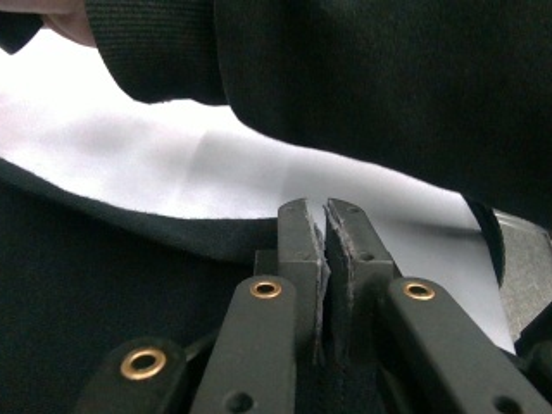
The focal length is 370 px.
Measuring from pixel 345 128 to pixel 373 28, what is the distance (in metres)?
0.038

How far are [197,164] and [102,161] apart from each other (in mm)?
51

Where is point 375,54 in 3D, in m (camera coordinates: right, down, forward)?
(0.032, -0.050, 0.121)

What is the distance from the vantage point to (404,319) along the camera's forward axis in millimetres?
65

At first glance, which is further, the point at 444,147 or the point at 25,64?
the point at 25,64

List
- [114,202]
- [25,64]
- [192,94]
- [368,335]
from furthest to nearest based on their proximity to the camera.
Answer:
[25,64] → [114,202] → [192,94] → [368,335]

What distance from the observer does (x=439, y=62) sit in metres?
0.118

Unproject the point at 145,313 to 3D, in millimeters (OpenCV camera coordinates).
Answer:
(-51, 41, 147)

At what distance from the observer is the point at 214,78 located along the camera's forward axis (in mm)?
150

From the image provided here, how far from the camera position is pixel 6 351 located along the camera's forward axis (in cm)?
12.1

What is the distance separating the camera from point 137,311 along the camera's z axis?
146 mm

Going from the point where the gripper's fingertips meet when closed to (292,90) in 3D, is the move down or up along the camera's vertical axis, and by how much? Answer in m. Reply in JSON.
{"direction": "up", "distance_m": 0.050}

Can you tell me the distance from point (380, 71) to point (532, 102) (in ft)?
0.157

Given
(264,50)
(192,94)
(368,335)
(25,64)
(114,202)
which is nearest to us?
(368,335)

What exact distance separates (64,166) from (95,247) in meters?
0.060

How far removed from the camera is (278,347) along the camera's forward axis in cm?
5.7

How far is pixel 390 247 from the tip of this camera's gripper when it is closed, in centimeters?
10.8

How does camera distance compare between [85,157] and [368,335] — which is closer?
[368,335]

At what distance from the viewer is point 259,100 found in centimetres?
14.4

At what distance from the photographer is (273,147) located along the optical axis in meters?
0.243

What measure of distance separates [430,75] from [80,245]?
0.157 metres

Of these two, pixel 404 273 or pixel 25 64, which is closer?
pixel 404 273

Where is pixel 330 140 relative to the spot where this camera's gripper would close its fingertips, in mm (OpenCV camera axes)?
(10, -34, 41)

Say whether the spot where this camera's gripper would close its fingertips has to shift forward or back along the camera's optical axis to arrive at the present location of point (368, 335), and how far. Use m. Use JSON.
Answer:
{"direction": "back", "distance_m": 0.030}

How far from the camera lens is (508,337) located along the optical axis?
18.4cm

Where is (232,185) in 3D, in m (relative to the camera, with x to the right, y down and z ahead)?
(-0.025, -0.012, 0.214)

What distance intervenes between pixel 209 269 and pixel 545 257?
145.4 centimetres
